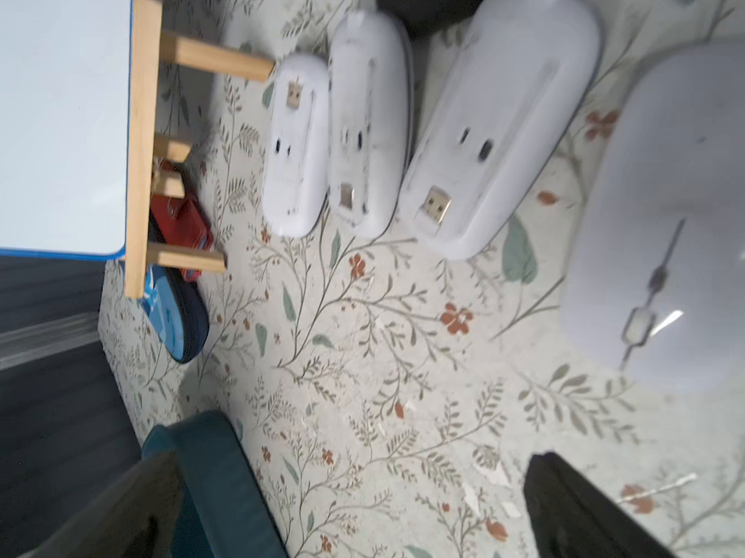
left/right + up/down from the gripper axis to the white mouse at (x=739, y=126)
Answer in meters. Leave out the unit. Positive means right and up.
[+0.114, +0.070]

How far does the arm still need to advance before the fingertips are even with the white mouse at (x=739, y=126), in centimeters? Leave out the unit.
5.6

